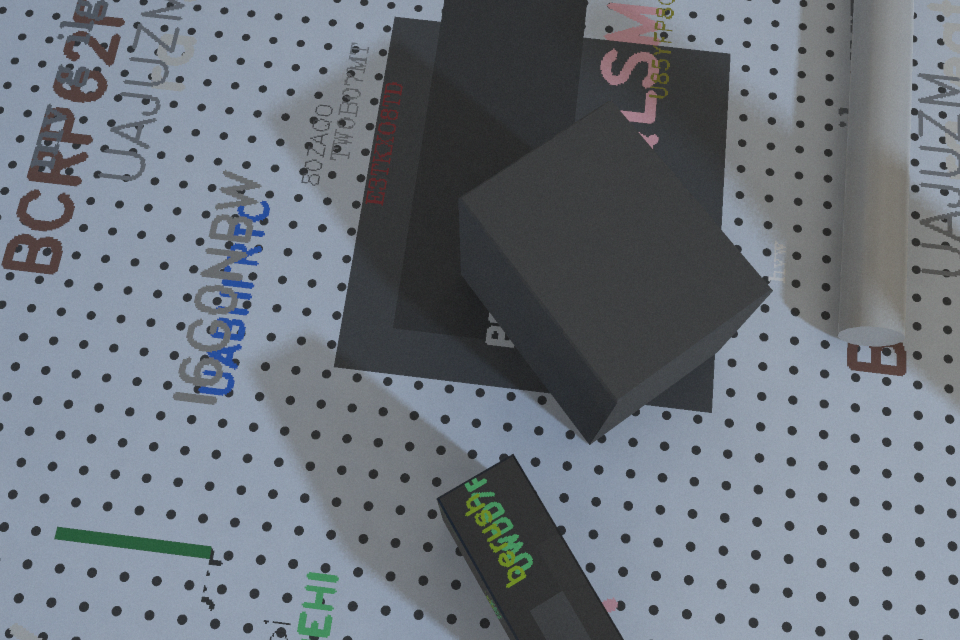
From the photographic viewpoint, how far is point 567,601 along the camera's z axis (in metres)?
0.298

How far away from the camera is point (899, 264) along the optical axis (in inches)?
15.06

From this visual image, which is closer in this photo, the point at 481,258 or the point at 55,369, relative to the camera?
the point at 481,258

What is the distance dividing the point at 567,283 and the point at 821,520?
14.8 cm

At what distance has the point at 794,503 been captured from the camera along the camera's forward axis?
378mm

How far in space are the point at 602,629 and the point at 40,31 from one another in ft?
1.173

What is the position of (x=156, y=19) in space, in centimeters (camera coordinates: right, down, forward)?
(-14.8, -13.7, 44.1)

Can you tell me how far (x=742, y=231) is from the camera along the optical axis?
0.412 meters

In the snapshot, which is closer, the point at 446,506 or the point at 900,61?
the point at 446,506

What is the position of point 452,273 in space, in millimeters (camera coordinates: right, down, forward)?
(-12, -20, 406)

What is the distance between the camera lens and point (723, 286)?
0.322 metres

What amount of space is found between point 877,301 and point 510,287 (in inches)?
5.82

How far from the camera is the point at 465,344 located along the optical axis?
1.300 ft

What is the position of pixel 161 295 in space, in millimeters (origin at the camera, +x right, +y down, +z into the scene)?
(-132, -10, 402)

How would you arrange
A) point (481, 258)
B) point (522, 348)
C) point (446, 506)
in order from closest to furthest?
1. point (446, 506)
2. point (481, 258)
3. point (522, 348)

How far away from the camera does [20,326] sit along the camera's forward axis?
397 mm

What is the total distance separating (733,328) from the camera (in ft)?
1.142

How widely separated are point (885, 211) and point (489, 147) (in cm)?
16.6

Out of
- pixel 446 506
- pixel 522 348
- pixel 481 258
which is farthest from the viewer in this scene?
pixel 522 348

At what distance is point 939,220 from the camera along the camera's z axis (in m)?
0.414

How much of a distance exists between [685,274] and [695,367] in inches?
3.04

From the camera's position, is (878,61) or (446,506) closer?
(446,506)

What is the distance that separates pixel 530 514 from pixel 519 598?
2.6 centimetres
